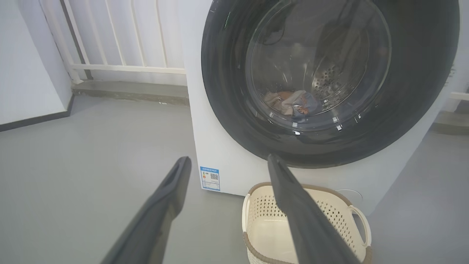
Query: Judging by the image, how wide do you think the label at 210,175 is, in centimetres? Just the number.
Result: 7.2
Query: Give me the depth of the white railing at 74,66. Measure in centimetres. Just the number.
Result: 135.5
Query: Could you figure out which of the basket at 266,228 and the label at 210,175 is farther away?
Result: label
